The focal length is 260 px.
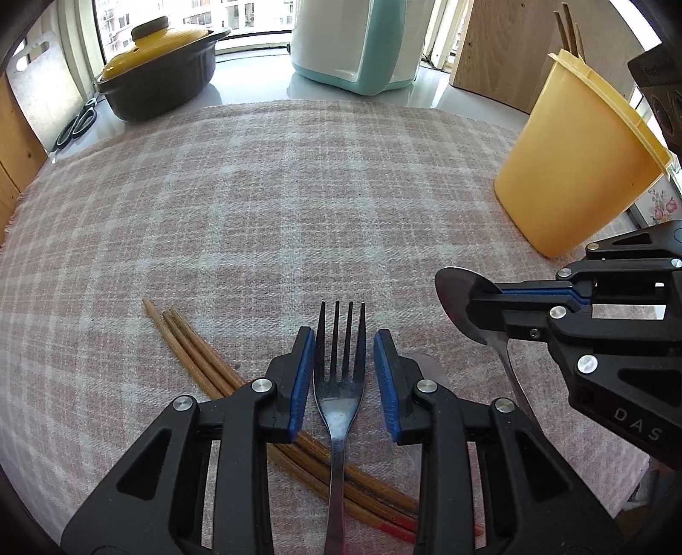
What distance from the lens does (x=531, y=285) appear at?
93 millimetres

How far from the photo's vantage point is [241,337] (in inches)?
4.84

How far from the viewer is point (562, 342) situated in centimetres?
6.4

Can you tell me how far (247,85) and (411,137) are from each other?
209mm

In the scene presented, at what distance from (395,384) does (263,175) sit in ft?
0.518

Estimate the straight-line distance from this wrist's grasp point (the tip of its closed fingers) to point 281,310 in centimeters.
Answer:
3.4

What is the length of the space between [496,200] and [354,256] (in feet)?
0.467

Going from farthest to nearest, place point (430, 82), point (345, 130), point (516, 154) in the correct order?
point (430, 82) > point (345, 130) > point (516, 154)

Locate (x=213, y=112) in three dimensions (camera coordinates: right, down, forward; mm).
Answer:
(-131, -161, 210)

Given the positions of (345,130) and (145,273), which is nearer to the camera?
(145,273)

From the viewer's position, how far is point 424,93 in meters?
0.281

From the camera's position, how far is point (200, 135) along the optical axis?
0.192 metres

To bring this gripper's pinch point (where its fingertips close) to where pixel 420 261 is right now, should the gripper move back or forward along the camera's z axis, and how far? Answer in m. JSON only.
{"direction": "forward", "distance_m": 0.024}

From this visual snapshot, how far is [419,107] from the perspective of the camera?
0.834ft

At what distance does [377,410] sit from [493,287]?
0.080m

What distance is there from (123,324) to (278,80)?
0.310 m

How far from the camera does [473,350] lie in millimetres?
132

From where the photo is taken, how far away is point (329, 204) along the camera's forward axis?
0.167m

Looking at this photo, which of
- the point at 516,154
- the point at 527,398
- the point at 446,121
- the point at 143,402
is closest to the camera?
the point at 143,402

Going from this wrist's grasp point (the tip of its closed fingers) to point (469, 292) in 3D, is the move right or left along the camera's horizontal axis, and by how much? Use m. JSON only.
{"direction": "right", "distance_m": 0.060}

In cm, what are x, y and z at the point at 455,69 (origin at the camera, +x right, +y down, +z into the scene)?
(17.9, -31.7, 29.8)

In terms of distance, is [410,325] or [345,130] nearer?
[410,325]

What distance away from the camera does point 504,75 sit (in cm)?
28.7

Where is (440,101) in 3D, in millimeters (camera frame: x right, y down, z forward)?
(129, -219, 276)

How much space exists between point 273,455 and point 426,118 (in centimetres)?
31.1

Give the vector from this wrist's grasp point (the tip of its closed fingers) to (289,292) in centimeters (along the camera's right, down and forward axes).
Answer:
(-2.8, -2.3, 0.7)
